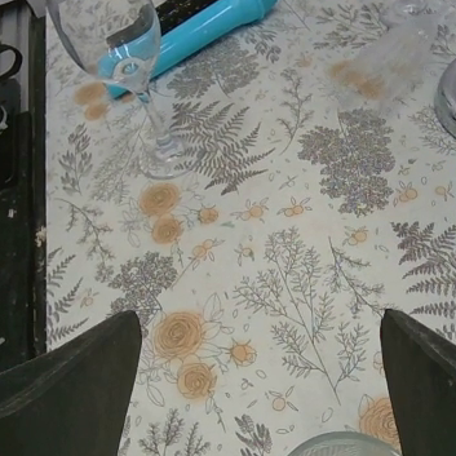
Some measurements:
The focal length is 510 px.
Operator: tcp to the floral cloth @ (259,265) along the approach axis, how far
(in inches)
Robot: Approx. 7.1 in
